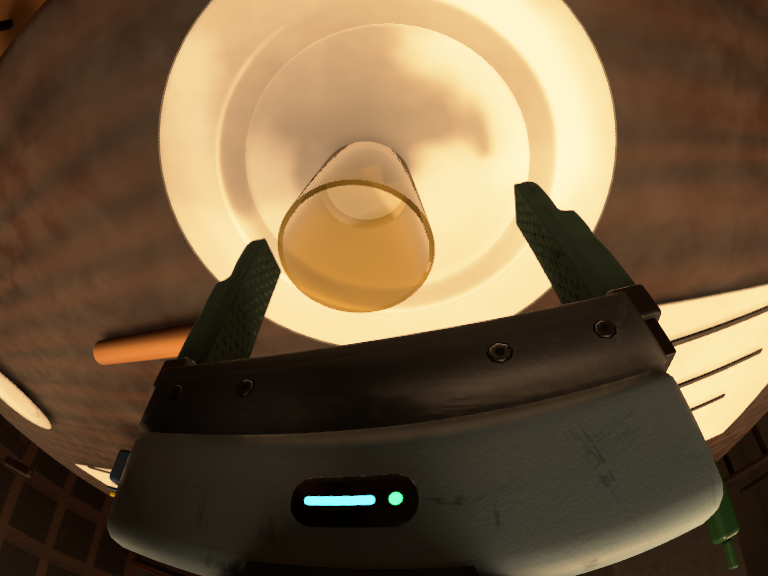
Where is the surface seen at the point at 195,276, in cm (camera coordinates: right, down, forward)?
(-13.8, -0.8, 23.4)

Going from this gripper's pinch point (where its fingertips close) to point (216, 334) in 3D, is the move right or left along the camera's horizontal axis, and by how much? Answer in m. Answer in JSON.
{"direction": "left", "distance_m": 0.057}

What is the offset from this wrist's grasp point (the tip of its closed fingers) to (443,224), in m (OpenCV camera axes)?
(0.032, -0.011, 0.051)

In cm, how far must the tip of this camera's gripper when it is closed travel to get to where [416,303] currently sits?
9.1

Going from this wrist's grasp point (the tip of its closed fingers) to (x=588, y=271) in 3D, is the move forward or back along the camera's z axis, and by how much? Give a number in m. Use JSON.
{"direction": "back", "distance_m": 0.065}

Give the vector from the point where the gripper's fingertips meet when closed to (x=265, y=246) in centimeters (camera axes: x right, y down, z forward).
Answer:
(-5.5, 0.7, 0.0)

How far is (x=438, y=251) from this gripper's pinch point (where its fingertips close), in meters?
0.070

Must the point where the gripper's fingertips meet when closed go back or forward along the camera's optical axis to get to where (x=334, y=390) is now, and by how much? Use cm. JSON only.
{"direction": "back", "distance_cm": 8.9}

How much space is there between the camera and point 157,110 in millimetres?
157

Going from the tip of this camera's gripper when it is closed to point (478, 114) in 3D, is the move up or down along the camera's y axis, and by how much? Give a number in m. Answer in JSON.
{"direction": "up", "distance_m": 0.062}

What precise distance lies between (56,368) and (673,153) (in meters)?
0.707

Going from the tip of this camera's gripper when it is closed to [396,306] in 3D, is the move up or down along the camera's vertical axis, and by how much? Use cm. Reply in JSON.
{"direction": "down", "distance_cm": 3.8}

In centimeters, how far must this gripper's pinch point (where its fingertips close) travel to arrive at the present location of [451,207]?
6.0

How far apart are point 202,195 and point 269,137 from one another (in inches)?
2.06

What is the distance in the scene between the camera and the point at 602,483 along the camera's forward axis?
0.036 m

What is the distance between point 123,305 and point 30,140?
16.7 cm

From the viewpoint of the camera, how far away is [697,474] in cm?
3.0

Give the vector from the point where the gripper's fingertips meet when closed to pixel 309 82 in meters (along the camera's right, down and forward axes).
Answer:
(-0.039, -0.075, 0.000)

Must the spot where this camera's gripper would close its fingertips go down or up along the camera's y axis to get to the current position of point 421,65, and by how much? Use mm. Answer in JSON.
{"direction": "up", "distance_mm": 81}

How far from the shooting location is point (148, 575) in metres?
3.055
